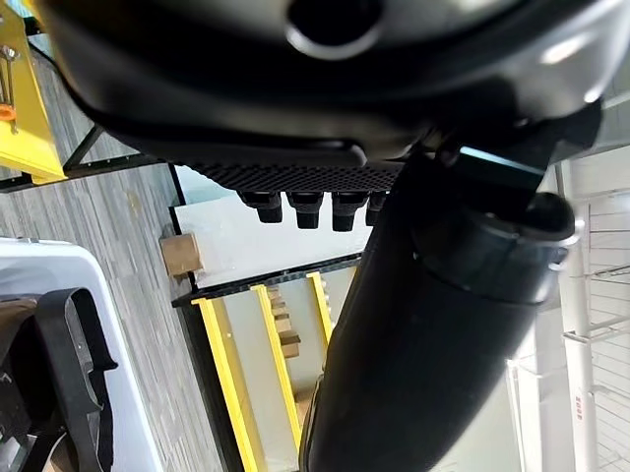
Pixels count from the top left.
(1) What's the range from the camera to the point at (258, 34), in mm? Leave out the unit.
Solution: 40
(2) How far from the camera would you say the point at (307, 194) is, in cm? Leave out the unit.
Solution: 13.9
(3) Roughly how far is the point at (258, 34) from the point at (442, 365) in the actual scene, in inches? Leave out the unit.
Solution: 2.6
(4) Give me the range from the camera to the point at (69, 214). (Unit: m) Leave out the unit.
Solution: 1.042
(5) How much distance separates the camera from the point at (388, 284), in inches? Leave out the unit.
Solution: 2.4
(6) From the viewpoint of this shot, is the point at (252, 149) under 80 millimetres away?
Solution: yep
